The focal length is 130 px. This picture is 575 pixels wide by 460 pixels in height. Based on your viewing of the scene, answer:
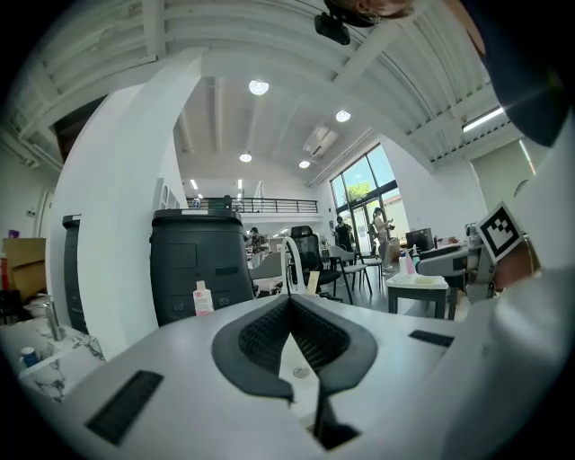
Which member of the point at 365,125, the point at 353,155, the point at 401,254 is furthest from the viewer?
the point at 353,155

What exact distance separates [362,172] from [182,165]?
7744 millimetres

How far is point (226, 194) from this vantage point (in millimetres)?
5789

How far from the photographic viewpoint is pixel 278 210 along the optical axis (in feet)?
21.519

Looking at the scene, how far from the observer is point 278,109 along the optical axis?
384.5 cm

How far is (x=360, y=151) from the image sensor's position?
457.2cm

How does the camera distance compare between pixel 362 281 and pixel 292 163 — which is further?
pixel 292 163

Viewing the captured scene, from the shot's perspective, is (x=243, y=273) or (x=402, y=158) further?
(x=402, y=158)

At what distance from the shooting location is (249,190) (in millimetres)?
6160

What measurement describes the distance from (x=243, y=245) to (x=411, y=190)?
495.5 cm

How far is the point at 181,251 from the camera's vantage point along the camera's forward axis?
565 millimetres

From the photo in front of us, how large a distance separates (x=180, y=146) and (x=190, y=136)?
66.7cm

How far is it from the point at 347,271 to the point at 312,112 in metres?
5.308

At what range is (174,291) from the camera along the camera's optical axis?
0.508 m

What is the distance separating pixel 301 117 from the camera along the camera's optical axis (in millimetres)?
4157

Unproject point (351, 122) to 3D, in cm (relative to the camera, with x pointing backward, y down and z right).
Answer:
(-412.5, -415.8, 245.7)

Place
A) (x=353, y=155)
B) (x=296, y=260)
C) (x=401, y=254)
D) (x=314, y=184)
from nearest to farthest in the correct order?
(x=296, y=260)
(x=401, y=254)
(x=353, y=155)
(x=314, y=184)

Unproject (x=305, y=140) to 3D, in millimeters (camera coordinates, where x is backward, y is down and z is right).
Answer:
(-5246, -3913, 749)

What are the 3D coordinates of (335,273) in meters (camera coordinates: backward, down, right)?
(-1.557, 0.523, 0.580)

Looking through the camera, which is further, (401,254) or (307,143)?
(307,143)

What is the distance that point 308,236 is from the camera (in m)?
2.039

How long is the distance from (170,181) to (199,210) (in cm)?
203.9

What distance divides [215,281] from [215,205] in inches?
225.63
